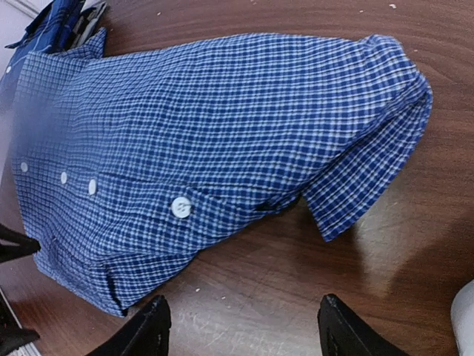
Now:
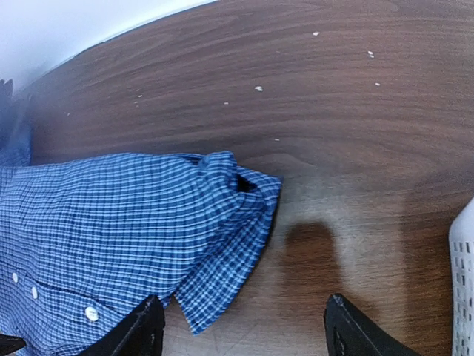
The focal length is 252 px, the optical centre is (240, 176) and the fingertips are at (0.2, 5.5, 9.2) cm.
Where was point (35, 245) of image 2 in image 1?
[106, 131]
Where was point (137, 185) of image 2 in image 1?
[269, 61]
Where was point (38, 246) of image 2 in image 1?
[109, 131]
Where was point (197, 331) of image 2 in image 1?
[332, 236]
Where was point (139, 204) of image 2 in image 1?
[272, 79]
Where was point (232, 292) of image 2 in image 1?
[382, 187]
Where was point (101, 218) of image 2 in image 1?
[212, 94]
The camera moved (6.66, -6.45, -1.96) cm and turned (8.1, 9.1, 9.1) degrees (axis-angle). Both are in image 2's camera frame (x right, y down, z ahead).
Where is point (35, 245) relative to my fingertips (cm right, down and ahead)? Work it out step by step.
In image 1: (106, 131)
Lens distortion: too large to triangulate
Depth ~ 19.5 cm
Right of the camera ~ -21.4 cm
Down from the camera ~ 7.2 cm
From the fingertips = (right, down, depth) - fingertips = (-21.4, 7.2, 19.5) - (0.2, 5.5, 9.2) = (-21.6, 1.7, 10.3) cm
Between the fingers? no
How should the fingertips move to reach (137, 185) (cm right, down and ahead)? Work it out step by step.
In image 1: (269, 61)
Lens distortion: too large to triangulate
Depth ~ 18.9 cm
Right of the camera ~ -8.2 cm
Down from the camera ~ 0.7 cm
From the fingertips = (right, down, depth) - fingertips = (-8.2, 0.7, 18.9) - (0.2, 5.5, 9.2) = (-8.4, -4.8, 9.7) cm
Between the fingers? no
